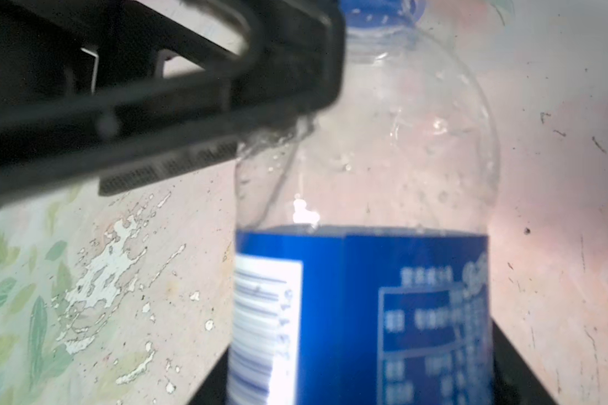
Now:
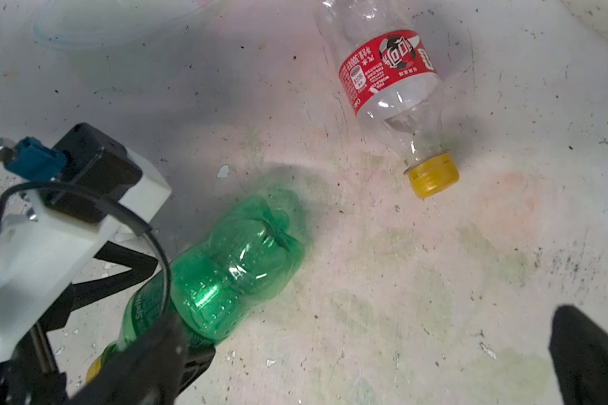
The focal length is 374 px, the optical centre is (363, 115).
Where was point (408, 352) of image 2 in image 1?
out of view
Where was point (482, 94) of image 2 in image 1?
out of view
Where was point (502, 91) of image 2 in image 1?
out of view
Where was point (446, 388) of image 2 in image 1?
out of view
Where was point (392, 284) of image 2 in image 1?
out of view
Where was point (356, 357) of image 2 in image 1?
out of view
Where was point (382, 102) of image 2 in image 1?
out of view
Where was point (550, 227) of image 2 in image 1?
out of view
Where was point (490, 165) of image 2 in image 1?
out of view
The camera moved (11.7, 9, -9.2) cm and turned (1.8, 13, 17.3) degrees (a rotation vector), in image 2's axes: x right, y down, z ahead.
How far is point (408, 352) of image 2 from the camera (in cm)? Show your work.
Same point in image 1: out of view, so can't triangulate
Depth by eye ≈ 24.7 cm
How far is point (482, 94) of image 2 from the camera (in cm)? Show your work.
Same point in image 1: out of view, so can't triangulate
Depth by eye ≈ 27.2 cm
